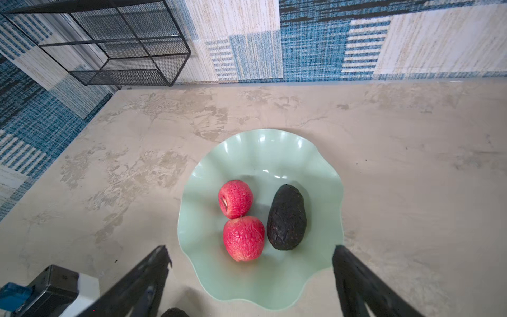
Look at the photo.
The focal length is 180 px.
Input: Seen from the wrist camera, if the gripper carried a box over to the avocado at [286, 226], which way would the gripper move, right or left?
Output: right
Input: Would nudging the avocado a little to the right in the camera's view make the gap between the avocado and the gripper larger or smaller?
Output: larger
